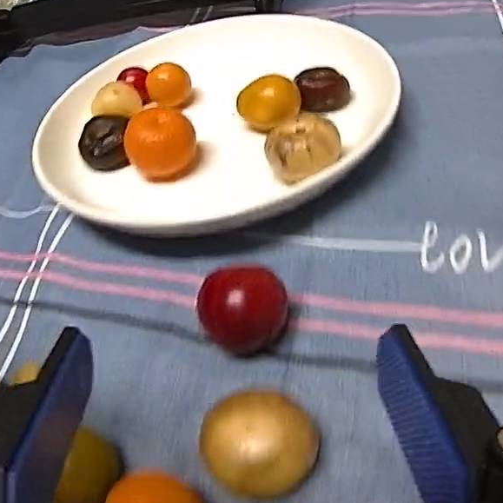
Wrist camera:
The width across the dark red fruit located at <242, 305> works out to 4 centimeters.
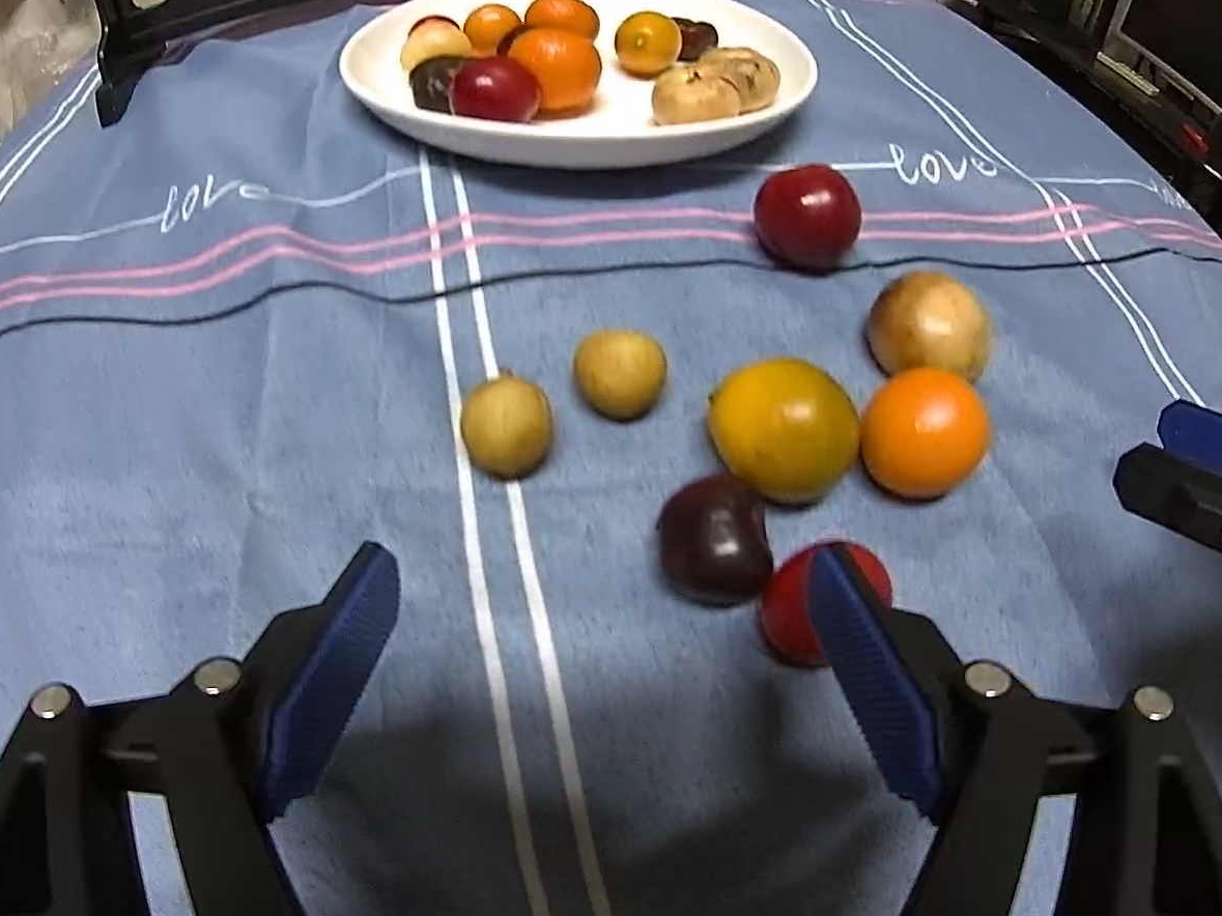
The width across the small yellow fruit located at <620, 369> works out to 3 centimeters.
